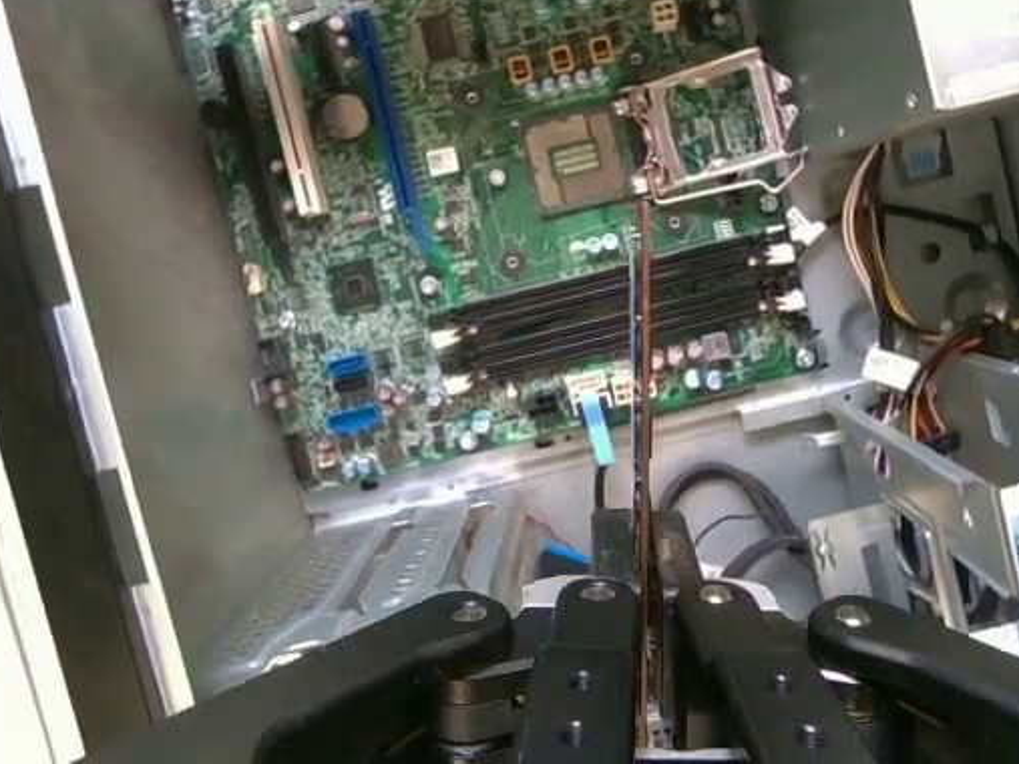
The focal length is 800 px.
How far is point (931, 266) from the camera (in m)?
0.372
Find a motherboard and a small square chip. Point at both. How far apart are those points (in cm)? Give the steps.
Motherboard: pixel (433, 155), depth ≈ 35.7 cm
Small square chip: pixel (352, 282), depth ≈ 35.9 cm
Difference in the image plane ≈ 6.8 cm
Depth difference = 35.9 − 35.7 = 0.2 cm
Total distance = √(difference in the image plane² + depth difference²) = √(6.8² + 0.2²) = 6.8 cm
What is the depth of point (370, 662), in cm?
9.5
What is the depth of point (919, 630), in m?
0.105
